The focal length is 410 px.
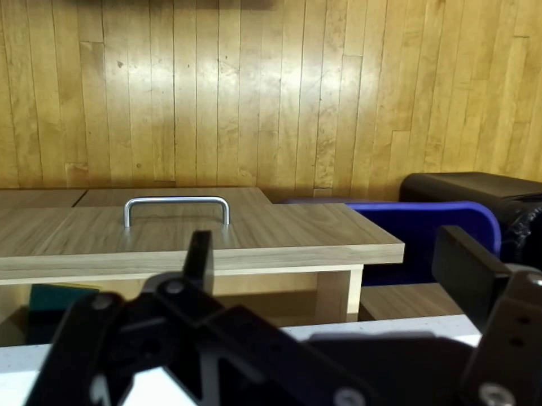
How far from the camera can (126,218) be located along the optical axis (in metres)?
0.415

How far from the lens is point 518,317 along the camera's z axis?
0.325ft

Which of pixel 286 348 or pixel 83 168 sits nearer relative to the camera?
pixel 286 348

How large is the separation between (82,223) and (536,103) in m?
1.357

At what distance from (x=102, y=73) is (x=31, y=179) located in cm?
32.0

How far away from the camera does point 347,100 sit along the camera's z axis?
1.162 m

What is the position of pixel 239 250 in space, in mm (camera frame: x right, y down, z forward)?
(-29, 43, 373)

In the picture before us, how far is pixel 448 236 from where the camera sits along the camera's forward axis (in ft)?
0.509

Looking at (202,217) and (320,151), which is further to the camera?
(320,151)

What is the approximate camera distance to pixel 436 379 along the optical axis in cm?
8.8

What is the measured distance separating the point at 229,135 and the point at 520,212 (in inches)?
27.01

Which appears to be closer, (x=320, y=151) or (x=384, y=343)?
(x=384, y=343)

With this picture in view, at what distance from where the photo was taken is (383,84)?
1175mm

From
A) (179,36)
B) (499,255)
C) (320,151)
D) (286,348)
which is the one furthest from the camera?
(320,151)

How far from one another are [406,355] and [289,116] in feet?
3.528

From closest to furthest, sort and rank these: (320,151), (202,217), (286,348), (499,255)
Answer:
(286,348)
(202,217)
(499,255)
(320,151)

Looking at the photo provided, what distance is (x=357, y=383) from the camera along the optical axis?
75mm

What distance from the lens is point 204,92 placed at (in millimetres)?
1066

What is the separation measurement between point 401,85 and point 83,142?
87.3cm

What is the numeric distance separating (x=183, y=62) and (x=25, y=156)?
0.459m

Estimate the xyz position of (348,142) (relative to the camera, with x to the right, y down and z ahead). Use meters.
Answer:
(0.219, -0.173, 1.193)

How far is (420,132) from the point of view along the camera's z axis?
4.056ft

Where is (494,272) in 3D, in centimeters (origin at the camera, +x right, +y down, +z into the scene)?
(6.8, 2.1, 13.1)
